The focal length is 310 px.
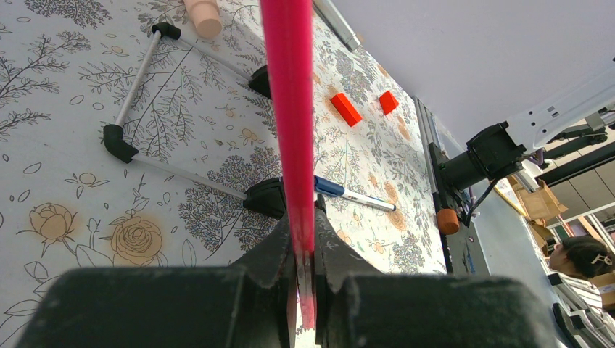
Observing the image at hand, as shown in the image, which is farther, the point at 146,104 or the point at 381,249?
the point at 381,249

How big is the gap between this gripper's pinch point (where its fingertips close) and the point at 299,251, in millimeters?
57

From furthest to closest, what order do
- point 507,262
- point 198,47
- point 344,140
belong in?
point 507,262
point 344,140
point 198,47

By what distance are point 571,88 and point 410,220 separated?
0.305 meters

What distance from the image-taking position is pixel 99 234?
164 mm

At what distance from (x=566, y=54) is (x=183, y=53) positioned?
0.857m

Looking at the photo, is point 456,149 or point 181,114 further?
point 456,149

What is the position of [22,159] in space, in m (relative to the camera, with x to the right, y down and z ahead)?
(-0.147, -0.009, 0.157)

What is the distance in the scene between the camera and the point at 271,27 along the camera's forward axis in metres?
0.045

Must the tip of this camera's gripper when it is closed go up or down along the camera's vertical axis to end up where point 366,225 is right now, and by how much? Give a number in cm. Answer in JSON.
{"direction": "down", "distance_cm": 3.4}

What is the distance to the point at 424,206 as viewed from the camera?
0.485 m

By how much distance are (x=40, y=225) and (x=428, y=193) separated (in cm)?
50.2

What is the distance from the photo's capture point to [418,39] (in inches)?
29.25

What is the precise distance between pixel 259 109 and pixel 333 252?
252 mm

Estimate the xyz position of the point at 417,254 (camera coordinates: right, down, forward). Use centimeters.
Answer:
(13.5, 9.6, 38.7)

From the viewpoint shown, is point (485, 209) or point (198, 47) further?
point (485, 209)

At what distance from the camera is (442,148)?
73.5cm

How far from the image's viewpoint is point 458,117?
2.838 ft

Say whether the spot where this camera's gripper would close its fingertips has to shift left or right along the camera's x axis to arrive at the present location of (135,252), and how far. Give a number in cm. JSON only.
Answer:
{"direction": "left", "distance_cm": 9.4}

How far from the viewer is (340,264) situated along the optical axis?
0.082 m

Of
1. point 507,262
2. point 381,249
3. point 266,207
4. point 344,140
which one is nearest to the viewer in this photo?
point 266,207

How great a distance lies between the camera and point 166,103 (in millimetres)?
240

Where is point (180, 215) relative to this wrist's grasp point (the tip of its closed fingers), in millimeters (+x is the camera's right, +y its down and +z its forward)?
(-81, 6, 51)

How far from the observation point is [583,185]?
3.779 m

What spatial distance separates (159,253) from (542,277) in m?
0.907

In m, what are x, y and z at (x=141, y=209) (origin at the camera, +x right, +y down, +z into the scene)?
(-0.101, 0.019, 0.185)

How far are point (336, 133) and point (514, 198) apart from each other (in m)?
0.949
